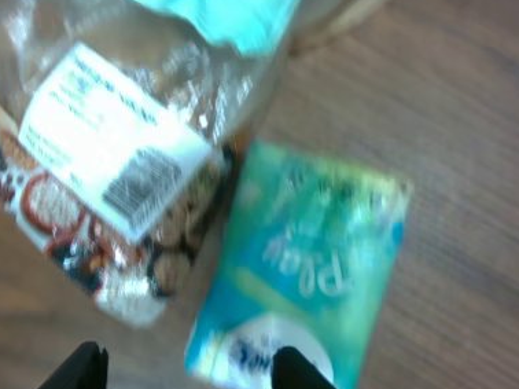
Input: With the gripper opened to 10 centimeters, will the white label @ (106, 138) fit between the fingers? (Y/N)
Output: Y
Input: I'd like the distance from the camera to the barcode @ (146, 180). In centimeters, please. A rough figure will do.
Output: 13 centimeters
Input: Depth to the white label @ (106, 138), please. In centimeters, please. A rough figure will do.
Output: 13 centimeters
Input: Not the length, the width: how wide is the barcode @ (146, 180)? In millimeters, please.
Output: 15 millimeters
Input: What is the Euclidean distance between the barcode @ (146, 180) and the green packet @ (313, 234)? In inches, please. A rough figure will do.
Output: 2 inches
